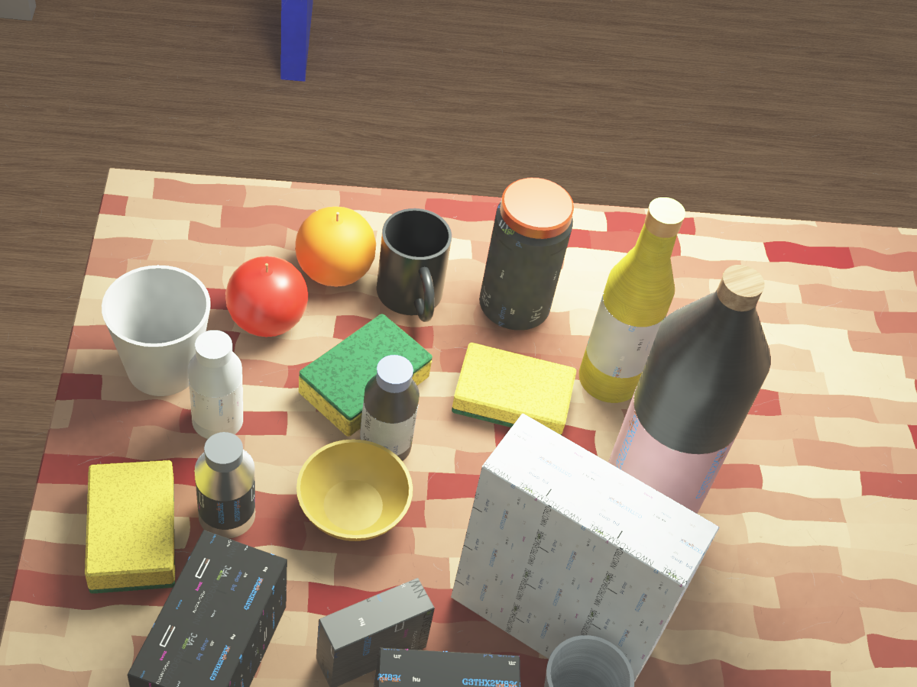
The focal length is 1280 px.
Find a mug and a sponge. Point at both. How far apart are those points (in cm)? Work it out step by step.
Mug: at (413, 275), depth ≈ 120.7 cm
Sponge: at (353, 369), depth ≈ 116.5 cm
Difference across the image ≈ 10.2 cm
Depth difference = 120.7 - 116.5 = 4.2 cm
Straight-line distance = sqrt(difference across the image^2 + depth difference^2) = sqrt(10.2^2 + 4.2^2) = 11.0 cm
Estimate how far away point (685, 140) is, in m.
2.407
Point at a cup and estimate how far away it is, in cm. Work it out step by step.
Position in the image: (157, 319)
Opposite edges: (133, 383), (169, 266)
Span in pixels = sqrt((169 - 133)^2 + (383 - 266)^2) = 122 px
Actual span ≈ 11.0 cm
Depth = focal length * actual span / span in pixels = 1280 * 11.0 / 122 = 115.4 cm
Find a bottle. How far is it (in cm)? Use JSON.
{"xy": [633, 308], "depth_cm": 110.8}
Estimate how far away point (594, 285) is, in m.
1.306
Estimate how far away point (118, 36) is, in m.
2.405
